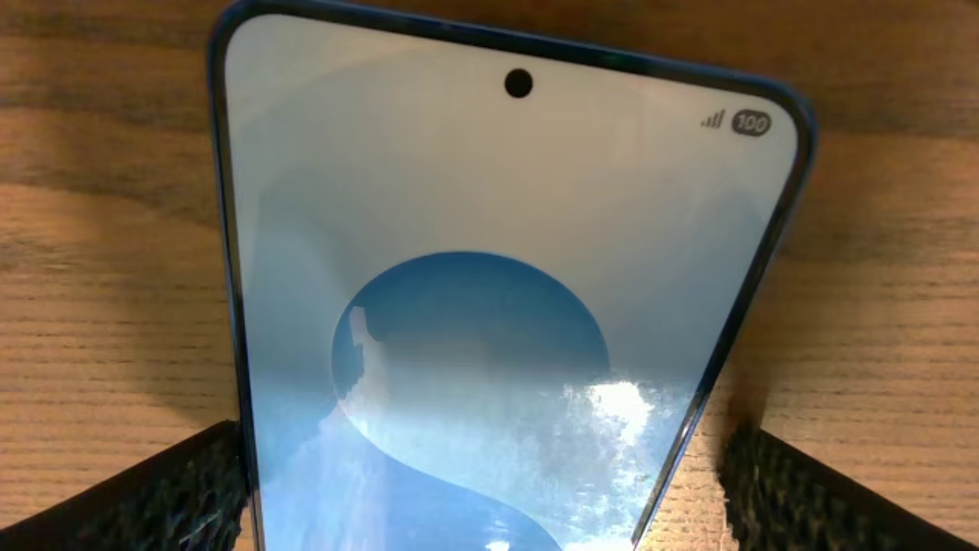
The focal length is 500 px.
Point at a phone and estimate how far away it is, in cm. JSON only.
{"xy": [508, 193], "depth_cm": 6.6}
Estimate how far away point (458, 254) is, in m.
0.070
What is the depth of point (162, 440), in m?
0.101
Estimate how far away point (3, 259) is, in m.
0.084
